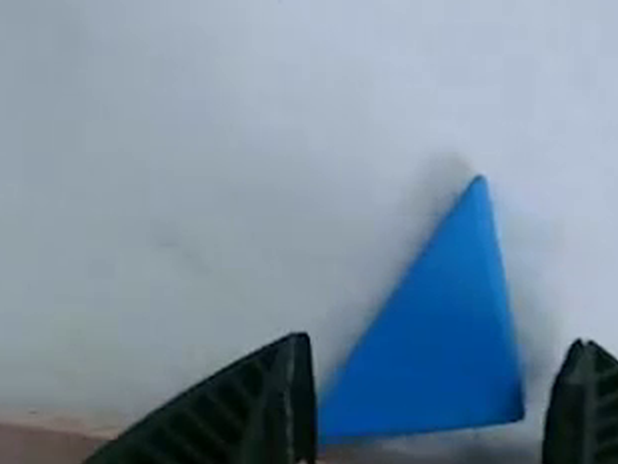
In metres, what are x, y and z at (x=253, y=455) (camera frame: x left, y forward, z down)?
(0.007, 0.108, 0.027)

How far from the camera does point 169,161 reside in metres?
0.152

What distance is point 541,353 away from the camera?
14.0cm

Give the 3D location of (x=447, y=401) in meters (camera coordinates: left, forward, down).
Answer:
(-0.021, 0.139, 0.026)

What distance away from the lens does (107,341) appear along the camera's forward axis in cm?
15.9

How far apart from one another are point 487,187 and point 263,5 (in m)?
0.046

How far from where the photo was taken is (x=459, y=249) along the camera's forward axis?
0.137m

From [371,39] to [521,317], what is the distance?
5.0 cm

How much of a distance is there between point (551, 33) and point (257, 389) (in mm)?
68

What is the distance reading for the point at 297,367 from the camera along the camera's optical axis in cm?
12.3

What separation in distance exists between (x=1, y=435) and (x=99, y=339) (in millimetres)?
22

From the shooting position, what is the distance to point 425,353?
140 millimetres

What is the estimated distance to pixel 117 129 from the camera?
0.154 m

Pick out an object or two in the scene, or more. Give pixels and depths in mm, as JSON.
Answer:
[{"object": "light blue triangle", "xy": [435, 339], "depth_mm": 139}]

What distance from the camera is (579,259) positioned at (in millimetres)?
137
